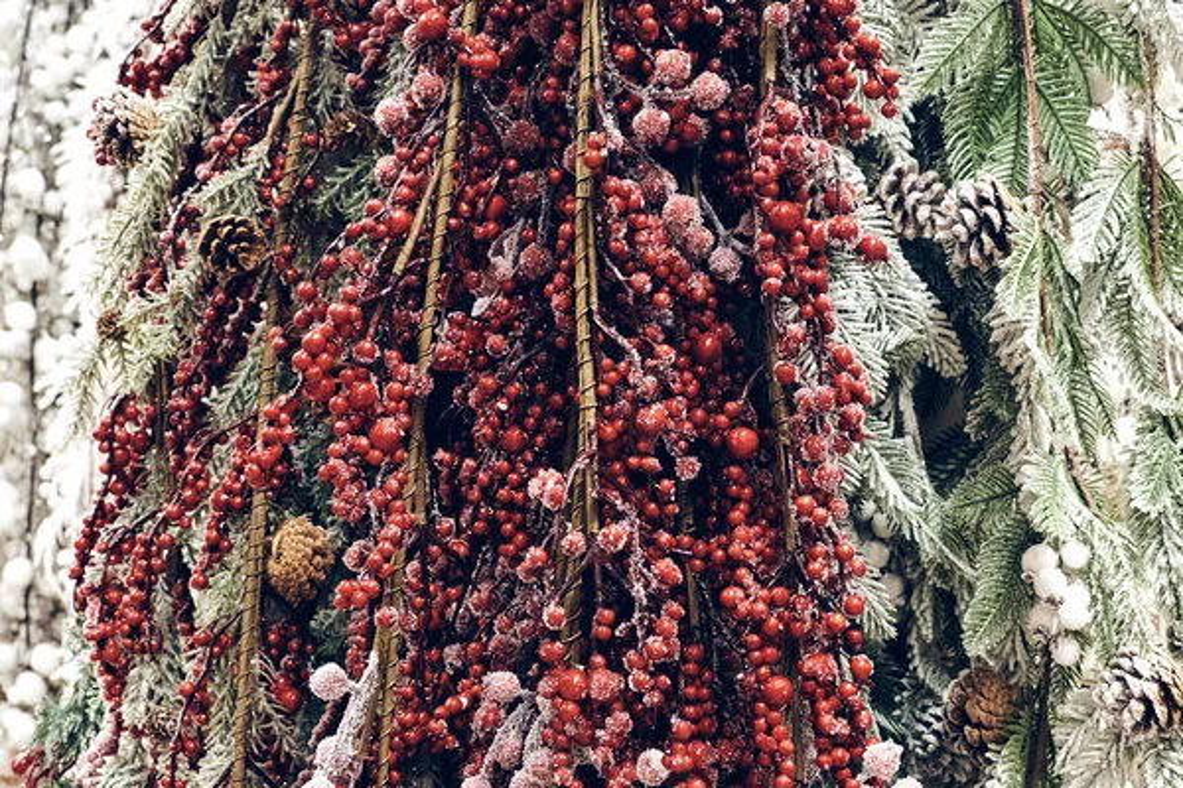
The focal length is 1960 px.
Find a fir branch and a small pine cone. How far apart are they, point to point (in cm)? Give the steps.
Fir branch: at (998, 591), depth ≈ 107.2 cm
Small pine cone: at (298, 560), depth ≈ 108.0 cm
Offset in the image plane ≈ 38.5 cm
Depth offset = 108.0 − 107.2 = 0.8 cm
Straight-line distance = √(offset in the image plane² + depth offset²) = √(38.5² + 0.8²) = 38.5 cm
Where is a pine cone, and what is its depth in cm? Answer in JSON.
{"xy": [976, 223], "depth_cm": 107.6}
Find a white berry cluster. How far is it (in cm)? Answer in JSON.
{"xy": [1059, 597], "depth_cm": 105.2}
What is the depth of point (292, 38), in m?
1.108
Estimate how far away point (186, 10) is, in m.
1.155
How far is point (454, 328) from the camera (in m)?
0.973
